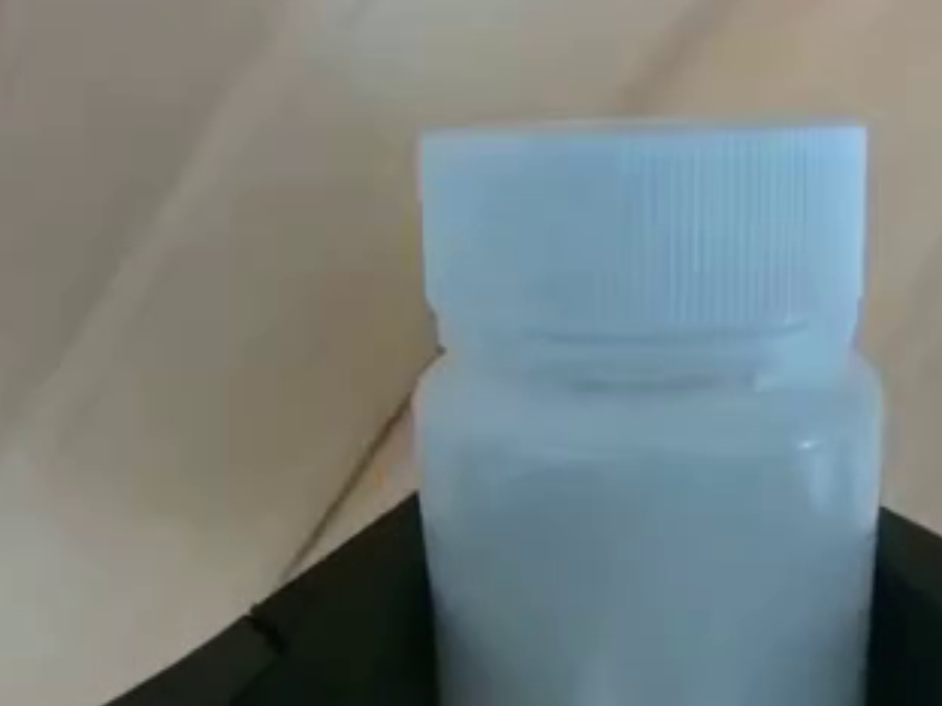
[request] Which of the ribbed cap near (617, 230) or the bottle near (644, 399) leaves more empty space between itself and the top of the image?
[A] the ribbed cap [B] the bottle
[reply] B
[request] After applying np.flipud to the image, which would appear higher, the ribbed cap near (617, 230) or the bottle near (644, 399)?
[A] the ribbed cap [B] the bottle
[reply] B
